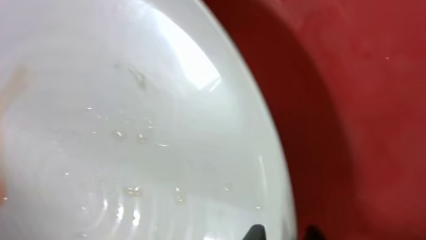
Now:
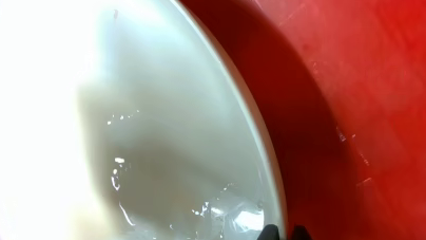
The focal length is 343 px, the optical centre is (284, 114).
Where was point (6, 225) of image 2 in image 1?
out of view
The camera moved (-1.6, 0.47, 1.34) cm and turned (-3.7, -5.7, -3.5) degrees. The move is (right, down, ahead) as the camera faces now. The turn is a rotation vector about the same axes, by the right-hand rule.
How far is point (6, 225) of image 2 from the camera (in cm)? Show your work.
Match in image 1: out of view, so can't triangulate
Estimated depth: about 16.4 cm
